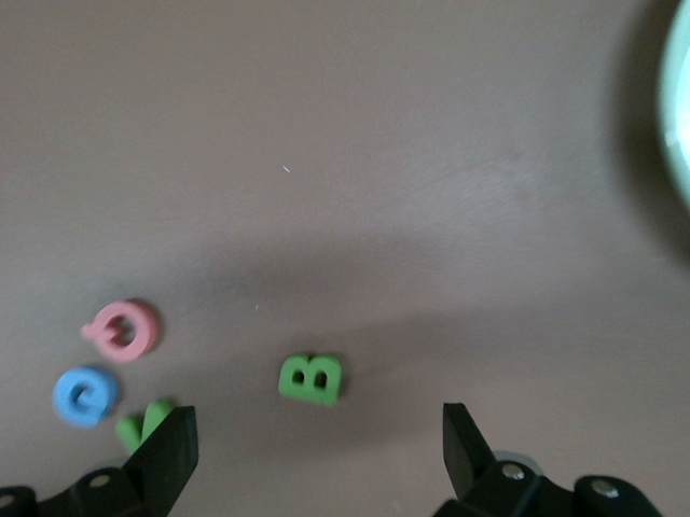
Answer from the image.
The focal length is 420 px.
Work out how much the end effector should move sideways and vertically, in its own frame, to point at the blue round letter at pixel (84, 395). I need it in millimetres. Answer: It's 135 millimetres to the left and 24 millimetres down.
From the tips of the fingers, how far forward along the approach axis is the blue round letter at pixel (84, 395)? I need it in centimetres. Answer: Roughly 6.6 centimetres.
